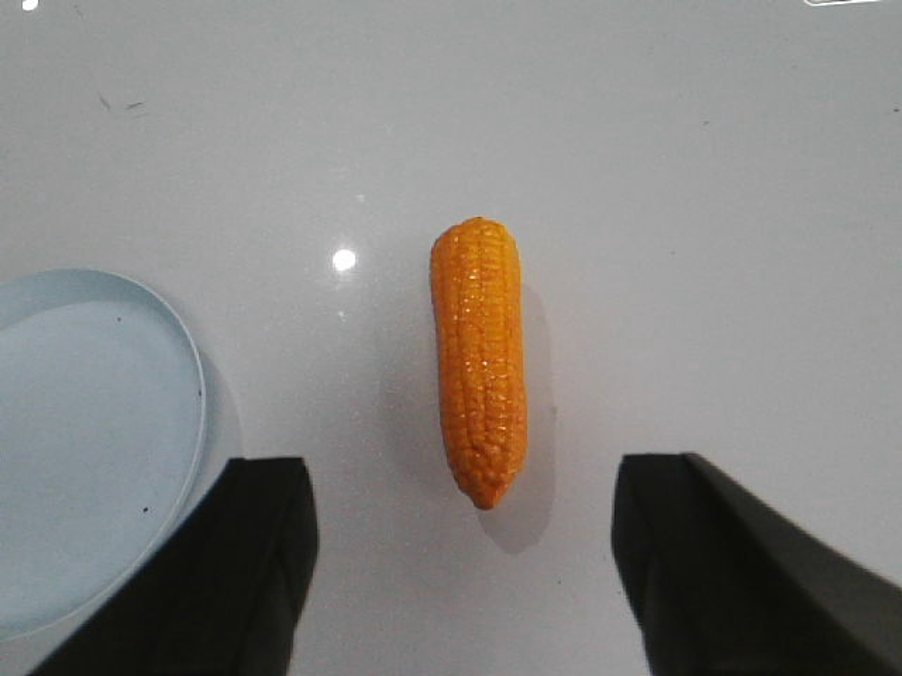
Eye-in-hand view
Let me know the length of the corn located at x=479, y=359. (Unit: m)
0.135
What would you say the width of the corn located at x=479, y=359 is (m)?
0.039
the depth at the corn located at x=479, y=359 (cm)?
30.5
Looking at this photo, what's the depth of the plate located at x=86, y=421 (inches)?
14.2
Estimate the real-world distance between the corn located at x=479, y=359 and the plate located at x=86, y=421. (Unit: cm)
21.0
